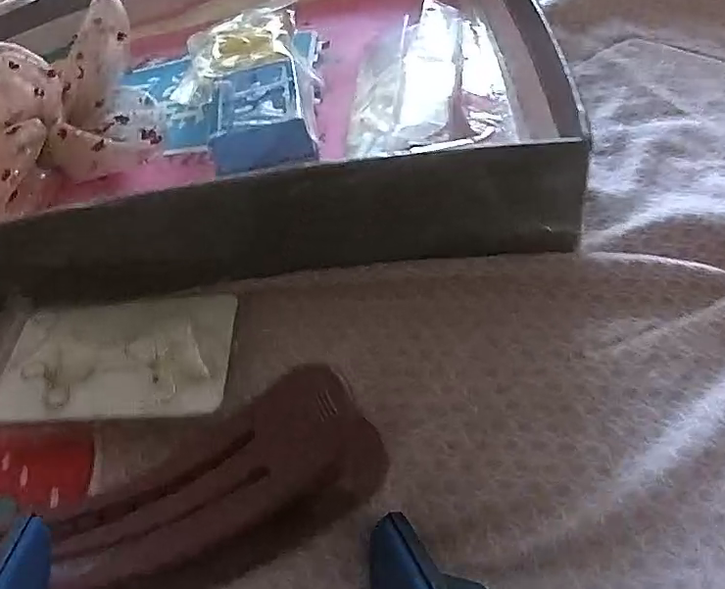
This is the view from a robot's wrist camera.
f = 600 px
[request] Is the point at 147,348 in front of the point at 182,510, as seen from the camera?
[reply] No
[request] I'd like the distance from the camera to the point at 635,214. Use centimeters.
[reply] Around 15.4 cm
[request] how far apart the point at 635,214 and the point at 574,472
Use centimeters.
[reply] Around 7.8 cm
